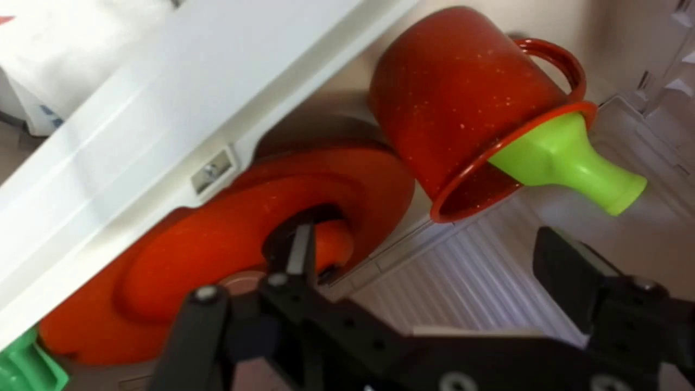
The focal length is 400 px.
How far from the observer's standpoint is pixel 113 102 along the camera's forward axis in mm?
160

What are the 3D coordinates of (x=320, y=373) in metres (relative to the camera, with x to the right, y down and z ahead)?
(-0.007, 0.044, 0.098)

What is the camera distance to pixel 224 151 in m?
0.14

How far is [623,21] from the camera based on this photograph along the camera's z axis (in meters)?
0.28

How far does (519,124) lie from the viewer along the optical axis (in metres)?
0.19

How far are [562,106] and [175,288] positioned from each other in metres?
0.25

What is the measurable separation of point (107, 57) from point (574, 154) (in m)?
0.36

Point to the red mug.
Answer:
(456, 103)

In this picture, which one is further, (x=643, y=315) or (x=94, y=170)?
(x=94, y=170)

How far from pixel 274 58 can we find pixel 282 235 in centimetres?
15.8

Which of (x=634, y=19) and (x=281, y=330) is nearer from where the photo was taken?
(x=281, y=330)

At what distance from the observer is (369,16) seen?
4.95 inches

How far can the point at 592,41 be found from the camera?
0.30 m

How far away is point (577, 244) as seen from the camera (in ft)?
0.46

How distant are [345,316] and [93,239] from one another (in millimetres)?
115

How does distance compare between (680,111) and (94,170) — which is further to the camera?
(680,111)

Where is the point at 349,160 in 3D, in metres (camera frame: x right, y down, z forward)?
(0.001, -0.022, 0.246)

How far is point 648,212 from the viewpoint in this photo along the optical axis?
0.36 m
